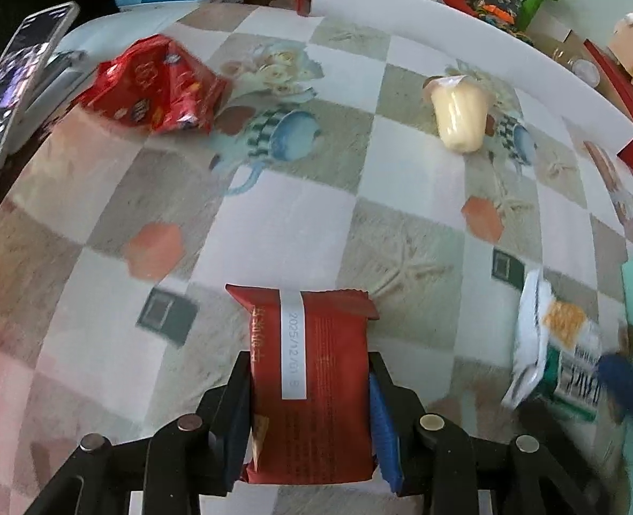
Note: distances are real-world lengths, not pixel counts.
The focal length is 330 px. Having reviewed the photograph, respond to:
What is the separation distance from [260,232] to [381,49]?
0.628 feet

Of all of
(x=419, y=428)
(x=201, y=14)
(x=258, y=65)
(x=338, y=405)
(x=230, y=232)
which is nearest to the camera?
(x=419, y=428)

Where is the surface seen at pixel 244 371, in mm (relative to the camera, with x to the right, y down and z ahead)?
(-24, 37, 102)

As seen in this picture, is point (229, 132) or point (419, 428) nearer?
point (419, 428)

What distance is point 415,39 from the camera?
265mm

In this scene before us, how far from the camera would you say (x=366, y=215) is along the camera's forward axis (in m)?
0.159

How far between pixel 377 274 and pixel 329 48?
0.597 ft

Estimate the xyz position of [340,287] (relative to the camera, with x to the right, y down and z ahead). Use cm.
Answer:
(1.1, 1.3, 14.3)

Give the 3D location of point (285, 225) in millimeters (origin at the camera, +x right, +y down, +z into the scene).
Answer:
(-14, -15, 152)

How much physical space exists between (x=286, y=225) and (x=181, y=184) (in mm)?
60

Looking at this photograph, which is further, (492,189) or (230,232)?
(492,189)

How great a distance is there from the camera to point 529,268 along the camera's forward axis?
0.163 metres

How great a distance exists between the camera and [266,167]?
0.164 m

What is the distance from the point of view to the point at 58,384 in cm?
10.7

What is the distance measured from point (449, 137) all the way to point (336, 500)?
19.6 cm

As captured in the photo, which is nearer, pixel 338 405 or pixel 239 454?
pixel 239 454

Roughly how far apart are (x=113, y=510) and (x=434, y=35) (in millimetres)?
383

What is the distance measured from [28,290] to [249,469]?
5.15 inches

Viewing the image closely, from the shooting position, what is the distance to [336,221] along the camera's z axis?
156mm

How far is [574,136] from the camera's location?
23.0 centimetres

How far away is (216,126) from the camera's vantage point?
173 millimetres

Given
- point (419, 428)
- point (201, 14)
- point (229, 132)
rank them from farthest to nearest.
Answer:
point (201, 14), point (229, 132), point (419, 428)

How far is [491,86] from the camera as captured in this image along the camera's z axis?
230 millimetres
